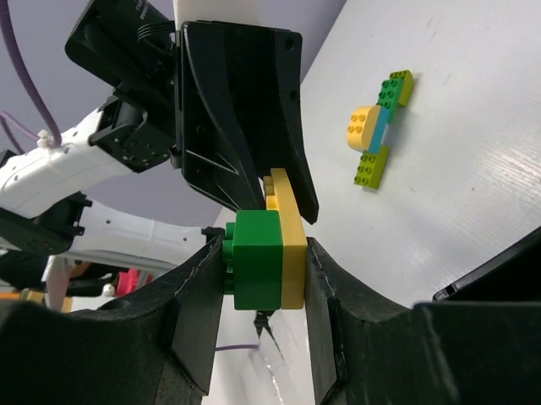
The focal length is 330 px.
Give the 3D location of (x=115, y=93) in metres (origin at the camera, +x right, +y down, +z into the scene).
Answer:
(-0.134, -0.089, 0.272)

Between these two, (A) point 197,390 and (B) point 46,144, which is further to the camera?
(B) point 46,144

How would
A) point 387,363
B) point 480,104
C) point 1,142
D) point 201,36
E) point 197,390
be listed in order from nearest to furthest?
point 387,363 → point 197,390 → point 201,36 → point 480,104 → point 1,142

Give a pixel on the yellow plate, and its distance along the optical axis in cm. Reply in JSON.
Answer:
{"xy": [293, 245], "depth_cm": 12.7}

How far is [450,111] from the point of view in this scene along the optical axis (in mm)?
416

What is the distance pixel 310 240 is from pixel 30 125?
0.749 meters

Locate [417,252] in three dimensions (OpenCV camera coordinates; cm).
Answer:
(17.0, 6.3, 40.1)

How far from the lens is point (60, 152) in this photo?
342mm

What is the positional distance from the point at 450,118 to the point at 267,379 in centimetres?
50.7

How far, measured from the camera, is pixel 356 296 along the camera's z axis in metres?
0.079

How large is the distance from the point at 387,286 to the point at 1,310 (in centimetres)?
43.5

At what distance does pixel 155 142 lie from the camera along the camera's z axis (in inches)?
11.97

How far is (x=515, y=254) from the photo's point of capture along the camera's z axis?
244mm

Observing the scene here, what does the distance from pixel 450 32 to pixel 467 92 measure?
107mm

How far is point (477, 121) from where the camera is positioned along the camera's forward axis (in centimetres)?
38.2

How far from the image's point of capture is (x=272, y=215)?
14.9 cm

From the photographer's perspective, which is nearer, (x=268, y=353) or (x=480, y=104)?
(x=480, y=104)

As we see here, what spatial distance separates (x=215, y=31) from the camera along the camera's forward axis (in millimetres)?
187

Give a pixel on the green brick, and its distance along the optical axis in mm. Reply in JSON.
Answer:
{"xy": [258, 261], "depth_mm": 129}
